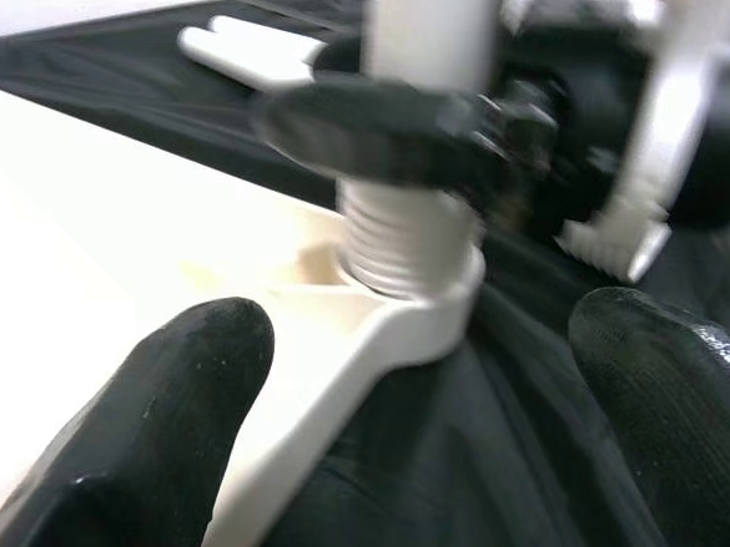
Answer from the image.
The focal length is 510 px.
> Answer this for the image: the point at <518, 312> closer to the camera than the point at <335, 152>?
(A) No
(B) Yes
A
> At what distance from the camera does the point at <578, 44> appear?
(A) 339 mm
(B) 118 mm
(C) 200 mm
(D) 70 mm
B
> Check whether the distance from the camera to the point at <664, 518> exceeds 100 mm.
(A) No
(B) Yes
A
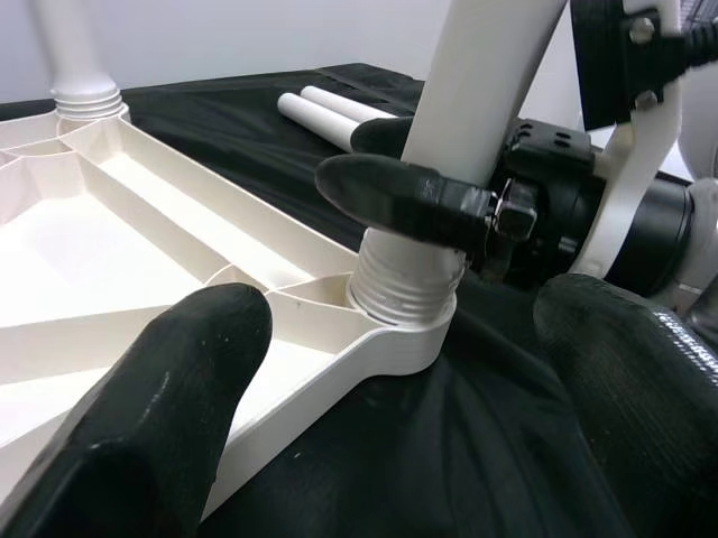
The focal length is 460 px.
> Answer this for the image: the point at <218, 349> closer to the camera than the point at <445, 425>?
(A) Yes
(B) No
A
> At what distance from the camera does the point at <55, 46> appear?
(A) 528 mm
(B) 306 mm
B
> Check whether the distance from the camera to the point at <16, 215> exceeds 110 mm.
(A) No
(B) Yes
B
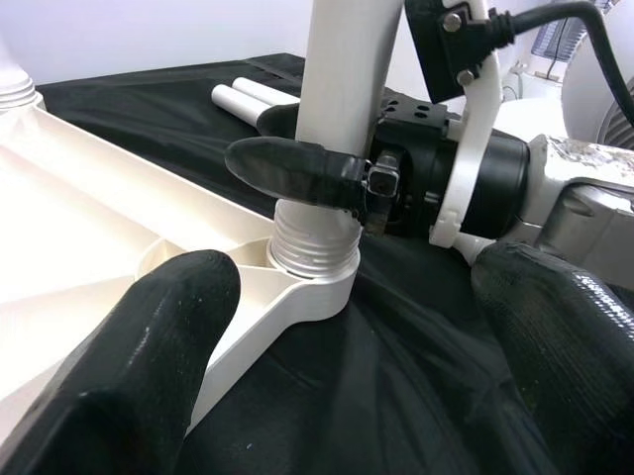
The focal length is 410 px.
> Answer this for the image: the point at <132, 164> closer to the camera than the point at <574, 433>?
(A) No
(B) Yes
A
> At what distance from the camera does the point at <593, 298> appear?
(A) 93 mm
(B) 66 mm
B
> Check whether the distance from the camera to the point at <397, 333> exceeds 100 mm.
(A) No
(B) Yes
B
